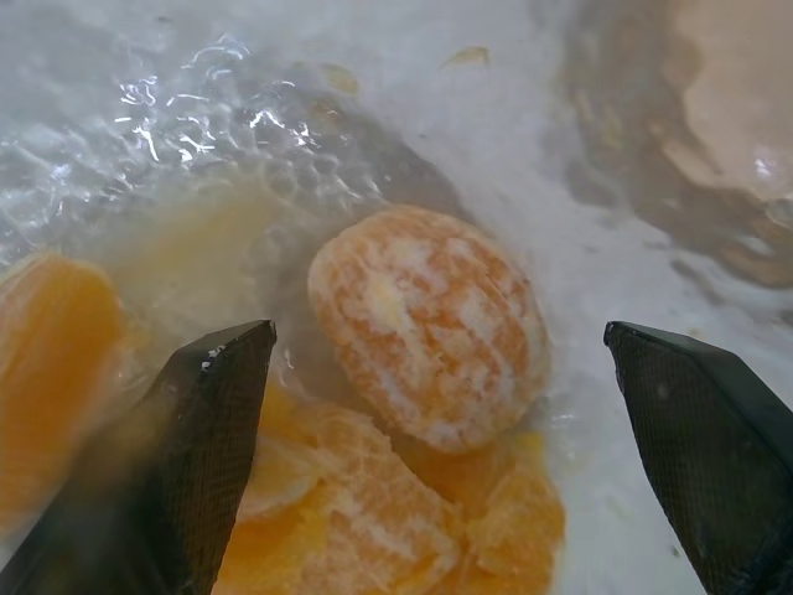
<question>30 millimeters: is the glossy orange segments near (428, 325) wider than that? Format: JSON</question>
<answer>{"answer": true}</answer>
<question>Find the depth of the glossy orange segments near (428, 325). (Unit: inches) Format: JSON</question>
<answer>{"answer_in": 3.8}</answer>
